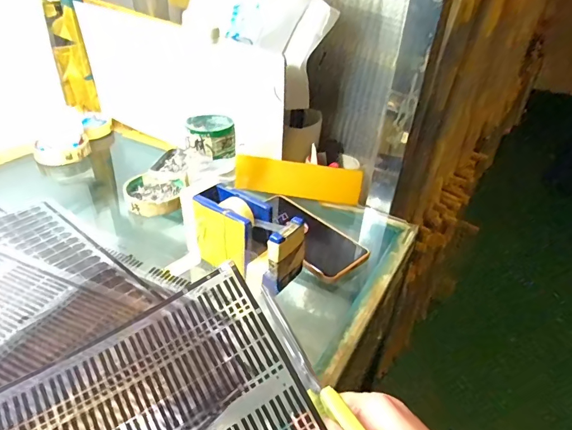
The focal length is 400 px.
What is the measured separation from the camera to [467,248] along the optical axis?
1.336 meters

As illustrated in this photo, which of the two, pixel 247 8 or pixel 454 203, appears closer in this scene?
pixel 247 8

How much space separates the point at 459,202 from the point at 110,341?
1131 millimetres

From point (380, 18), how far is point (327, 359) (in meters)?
0.436

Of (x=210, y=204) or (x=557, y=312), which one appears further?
(x=557, y=312)

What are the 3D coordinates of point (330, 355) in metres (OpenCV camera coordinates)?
(0.041, 0.130, 0.368)

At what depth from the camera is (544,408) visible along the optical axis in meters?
1.256

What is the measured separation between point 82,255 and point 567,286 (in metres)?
1.620

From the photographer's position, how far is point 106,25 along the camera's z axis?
2.195 feet

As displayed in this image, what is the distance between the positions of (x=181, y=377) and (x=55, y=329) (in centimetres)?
12.8

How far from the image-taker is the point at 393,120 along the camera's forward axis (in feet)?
1.681

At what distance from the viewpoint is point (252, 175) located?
24.14 inches

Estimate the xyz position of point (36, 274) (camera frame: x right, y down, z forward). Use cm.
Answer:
(-26.8, 6.4, 42.7)

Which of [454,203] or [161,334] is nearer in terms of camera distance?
[161,334]

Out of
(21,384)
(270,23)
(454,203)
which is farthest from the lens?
(454,203)

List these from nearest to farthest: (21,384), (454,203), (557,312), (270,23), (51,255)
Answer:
(21,384) < (51,255) < (270,23) < (454,203) < (557,312)

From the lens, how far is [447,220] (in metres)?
1.141

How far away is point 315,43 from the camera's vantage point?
53.1 centimetres

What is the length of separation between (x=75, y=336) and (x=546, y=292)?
162.5cm

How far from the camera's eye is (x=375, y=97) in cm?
59.8

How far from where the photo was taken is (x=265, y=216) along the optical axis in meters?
0.414

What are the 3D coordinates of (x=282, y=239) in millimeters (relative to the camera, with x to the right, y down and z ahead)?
(-3, 23, 374)

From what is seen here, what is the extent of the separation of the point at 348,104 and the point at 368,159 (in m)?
0.094
